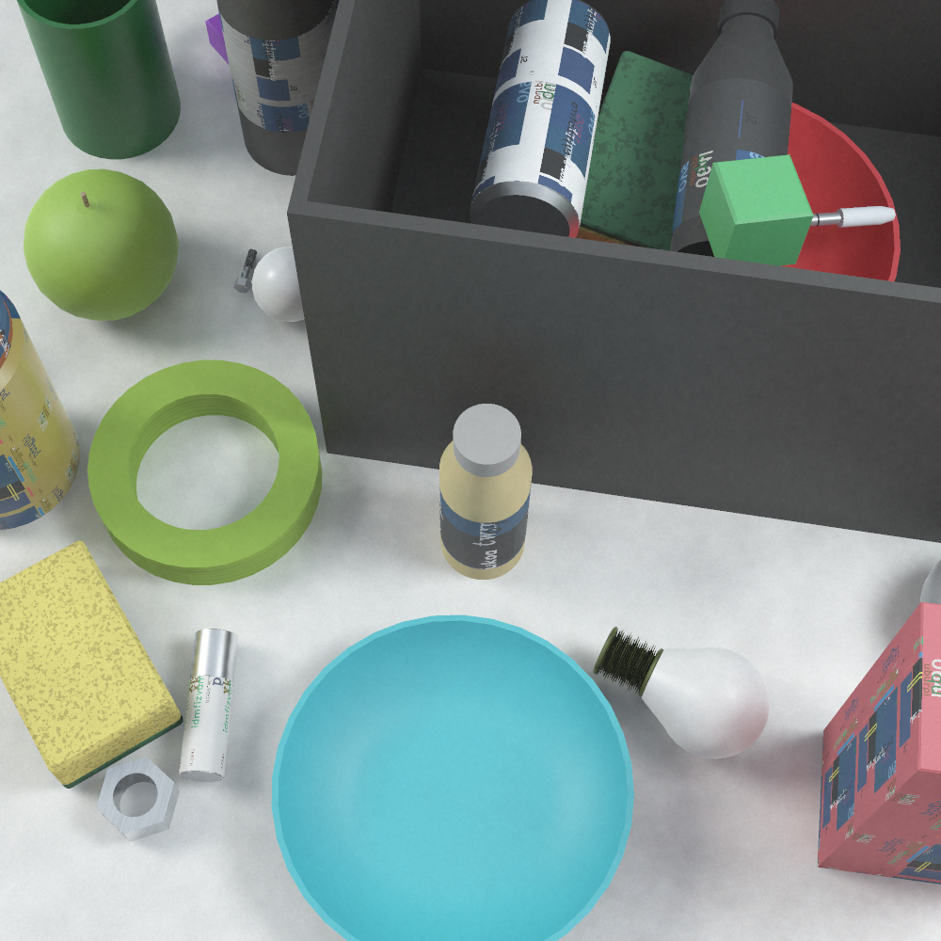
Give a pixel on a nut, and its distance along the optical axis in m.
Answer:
(124,780), 0.745 m

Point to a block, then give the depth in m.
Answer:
(756, 211), 0.684 m

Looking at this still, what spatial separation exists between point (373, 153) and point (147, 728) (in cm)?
30.1

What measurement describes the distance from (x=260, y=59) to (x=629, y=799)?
0.412 meters

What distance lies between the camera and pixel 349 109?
0.704 m

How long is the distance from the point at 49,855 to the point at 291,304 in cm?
30.1

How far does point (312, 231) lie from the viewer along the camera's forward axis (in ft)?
2.103

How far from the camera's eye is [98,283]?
31.88 inches

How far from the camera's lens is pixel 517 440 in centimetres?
69.9

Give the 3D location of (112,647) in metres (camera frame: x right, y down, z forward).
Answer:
(-0.169, 0.083, 0.750)

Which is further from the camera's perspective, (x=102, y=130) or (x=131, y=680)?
(x=102, y=130)

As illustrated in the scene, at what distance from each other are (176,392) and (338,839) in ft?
0.798

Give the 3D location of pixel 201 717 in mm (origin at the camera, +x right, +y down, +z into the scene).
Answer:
(-126, 116, 749)

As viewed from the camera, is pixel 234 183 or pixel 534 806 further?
pixel 234 183

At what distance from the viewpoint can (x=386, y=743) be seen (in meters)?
0.762

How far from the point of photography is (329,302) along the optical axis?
0.690 metres

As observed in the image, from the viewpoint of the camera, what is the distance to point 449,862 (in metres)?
0.738

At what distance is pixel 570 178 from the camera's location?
0.753 metres
